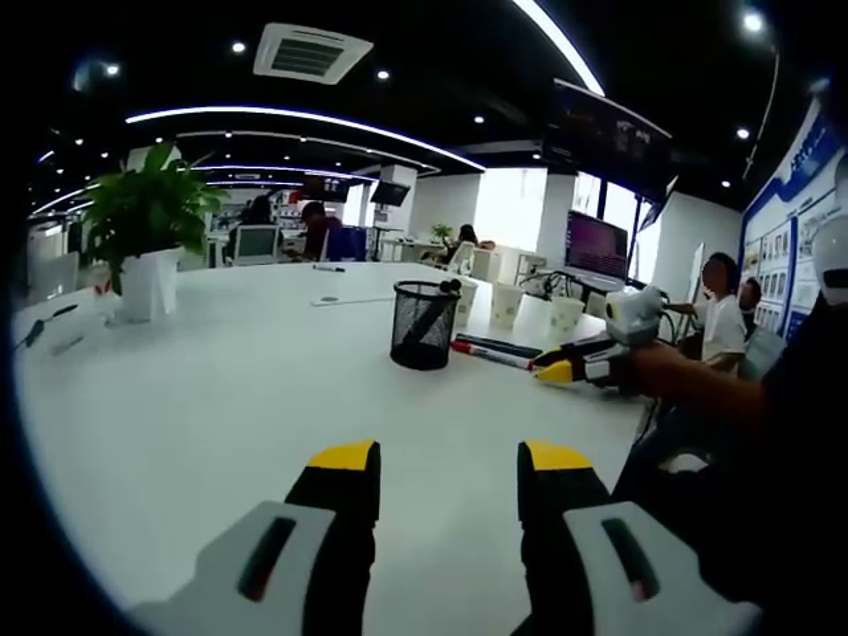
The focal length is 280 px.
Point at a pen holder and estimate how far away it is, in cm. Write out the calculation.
Pixel: (425, 305)
Edges: (394, 322), (452, 325)
Span in the image = √((452 − 394)² + (325 − 322)²) = 58 px
Actual span ≈ 7.3 cm
Depth = focal length × actual span ÷ span in the image = 280 × 7.3 ÷ 58 = 35.2 cm
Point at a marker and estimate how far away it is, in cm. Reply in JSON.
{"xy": [464, 347], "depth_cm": 42.1}
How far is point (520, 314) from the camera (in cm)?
71.5
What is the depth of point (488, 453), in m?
0.222
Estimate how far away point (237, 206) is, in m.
4.483
